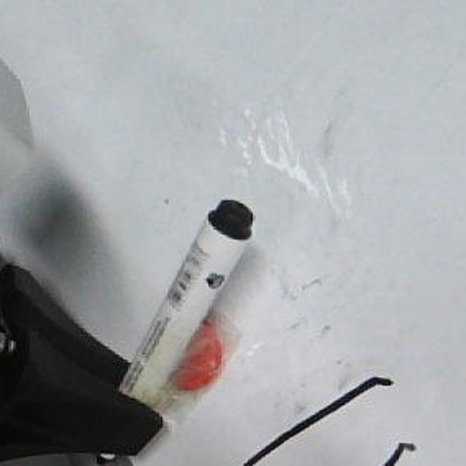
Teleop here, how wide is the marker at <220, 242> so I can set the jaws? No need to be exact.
16 millimetres
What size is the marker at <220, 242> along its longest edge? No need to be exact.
I'd say 83 millimetres.
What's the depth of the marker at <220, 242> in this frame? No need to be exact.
I'd estimate 265 millimetres.
